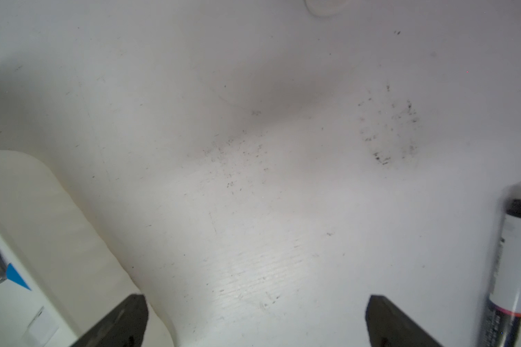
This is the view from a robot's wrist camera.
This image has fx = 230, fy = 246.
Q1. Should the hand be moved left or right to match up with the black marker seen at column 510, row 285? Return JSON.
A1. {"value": "right"}

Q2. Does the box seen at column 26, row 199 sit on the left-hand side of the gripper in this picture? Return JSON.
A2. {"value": true}

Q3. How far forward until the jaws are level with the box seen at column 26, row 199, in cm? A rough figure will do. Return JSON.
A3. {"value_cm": 6}

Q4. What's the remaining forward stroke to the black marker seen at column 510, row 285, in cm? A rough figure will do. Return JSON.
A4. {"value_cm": 4}

